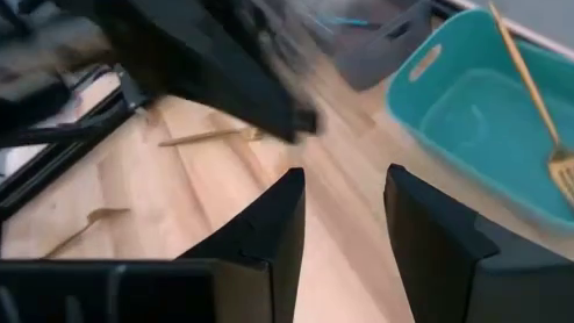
Moving the teal bin at [461, 103] which way, left or right, would make it less off-centre in the picture?
a) left b) right
Answer:
a) left
Reading the photo right to left like a line of Arabic text, do you come to the teal bin at [461, 103] after or before the photo's centre?
a) after b) before
Answer:
b) before
